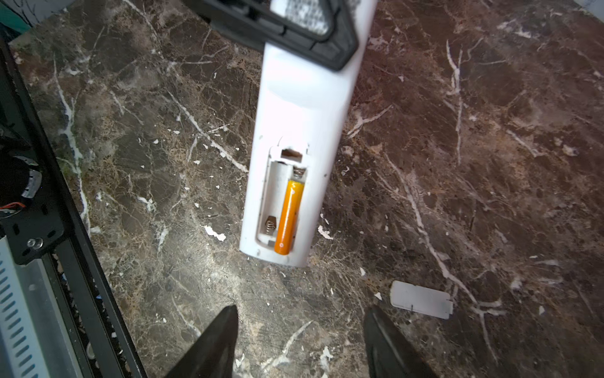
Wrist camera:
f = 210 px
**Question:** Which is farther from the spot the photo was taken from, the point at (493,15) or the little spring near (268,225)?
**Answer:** point at (493,15)

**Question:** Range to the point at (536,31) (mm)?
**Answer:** 287

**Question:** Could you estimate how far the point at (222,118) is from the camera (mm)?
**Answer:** 296

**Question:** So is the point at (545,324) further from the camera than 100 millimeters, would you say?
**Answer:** Yes

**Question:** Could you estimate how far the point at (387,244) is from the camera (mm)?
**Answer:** 245

